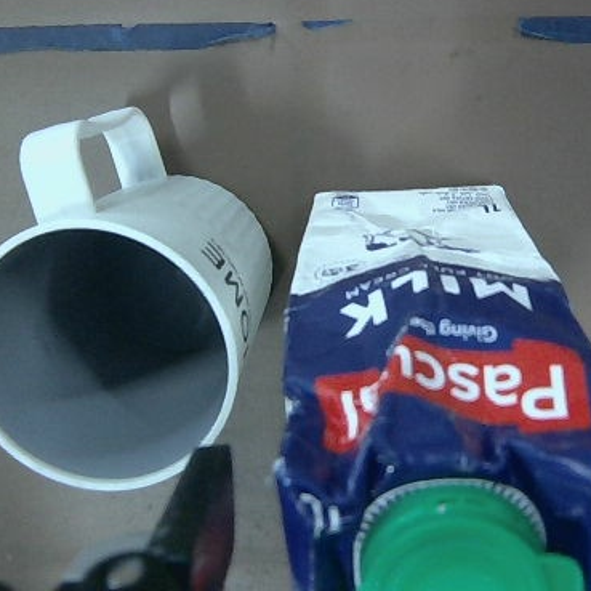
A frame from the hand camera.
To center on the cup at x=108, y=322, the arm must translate left.
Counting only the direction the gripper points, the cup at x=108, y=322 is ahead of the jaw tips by 13.5 centimetres.
